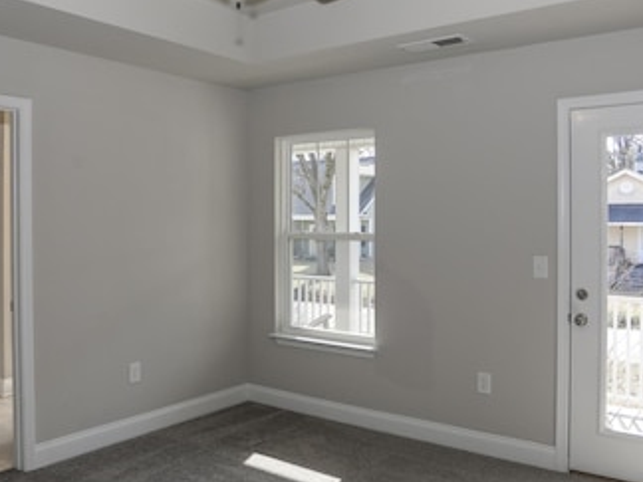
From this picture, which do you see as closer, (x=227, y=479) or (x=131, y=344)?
(x=227, y=479)

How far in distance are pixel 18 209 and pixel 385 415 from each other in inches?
105

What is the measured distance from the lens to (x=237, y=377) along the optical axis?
513 cm

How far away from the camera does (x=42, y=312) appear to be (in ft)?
12.6

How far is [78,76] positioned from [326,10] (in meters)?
1.58

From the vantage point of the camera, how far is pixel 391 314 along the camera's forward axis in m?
4.43

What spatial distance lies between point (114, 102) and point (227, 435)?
2.31 m

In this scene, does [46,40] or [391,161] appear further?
[391,161]

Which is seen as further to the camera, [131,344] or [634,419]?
[131,344]

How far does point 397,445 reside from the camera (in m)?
4.18

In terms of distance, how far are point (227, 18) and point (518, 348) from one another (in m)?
2.72

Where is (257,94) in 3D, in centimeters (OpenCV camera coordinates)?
(-51, -116, 507)

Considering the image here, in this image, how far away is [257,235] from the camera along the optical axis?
5156 millimetres

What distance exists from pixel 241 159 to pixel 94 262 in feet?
4.88

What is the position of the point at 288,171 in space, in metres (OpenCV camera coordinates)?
(-0.26, -0.54, 5.05)

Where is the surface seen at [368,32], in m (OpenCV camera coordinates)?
(0.27, -1.20, 3.69)

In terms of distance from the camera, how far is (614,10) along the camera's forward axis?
3.16 m

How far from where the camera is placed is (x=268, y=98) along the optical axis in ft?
16.4

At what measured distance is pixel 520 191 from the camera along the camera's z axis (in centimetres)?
384

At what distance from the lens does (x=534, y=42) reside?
372 centimetres

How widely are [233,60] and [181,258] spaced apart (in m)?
1.46
